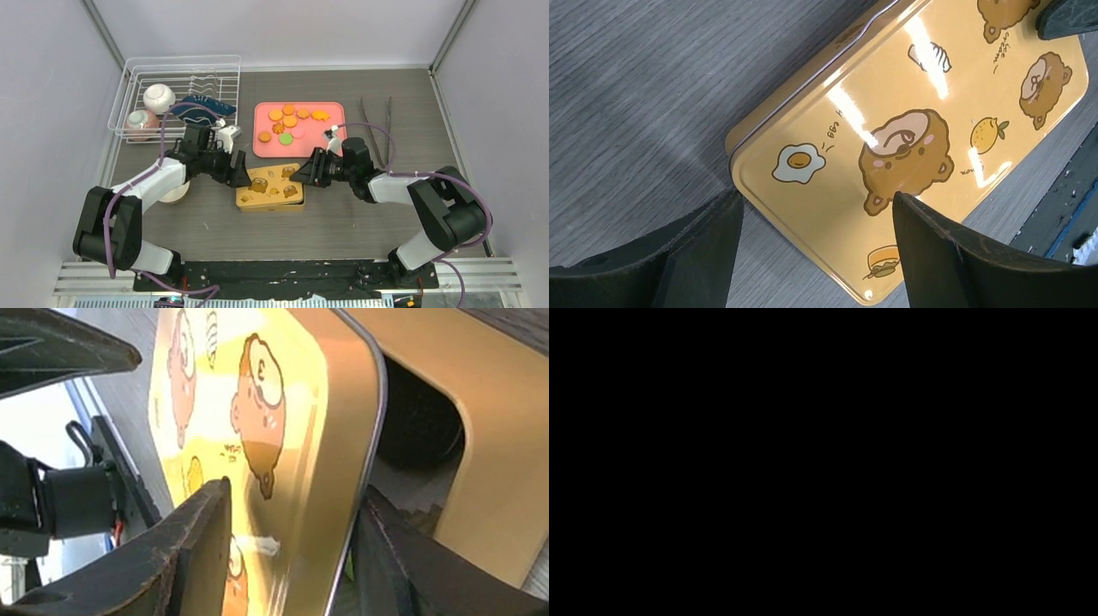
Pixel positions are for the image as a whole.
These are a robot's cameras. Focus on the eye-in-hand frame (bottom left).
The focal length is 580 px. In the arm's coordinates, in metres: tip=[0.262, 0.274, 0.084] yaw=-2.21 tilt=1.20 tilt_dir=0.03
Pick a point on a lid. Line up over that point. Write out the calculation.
Lid: pixel (264, 442)
Spot straight below the gripper: (286, 496)
Error right in the picture ≈ 0.002 m
Error up in the picture ≈ 0.014 m
Picture right, in the arm's axes = (cos(yaw), sin(yaw)) = (cos(-2.21), sin(-2.21)) = (-0.597, -0.803)
Picture up, in the arm's axes = (-sin(yaw), cos(yaw)) = (0.803, -0.597)
Move = error right × picture right + error up × picture up = 0.002 × (-0.597, -0.803) + 0.014 × (0.803, -0.597) = (0.010, -0.010) m
Target = tip + move = (0.262, 0.274) + (0.010, -0.010) = (0.272, 0.264) m
Distance to move = √(0.010² + (-0.010)²) = 0.014 m
Lined up before moving (within 0.02 m)? 0.014 < 0.02, so yes
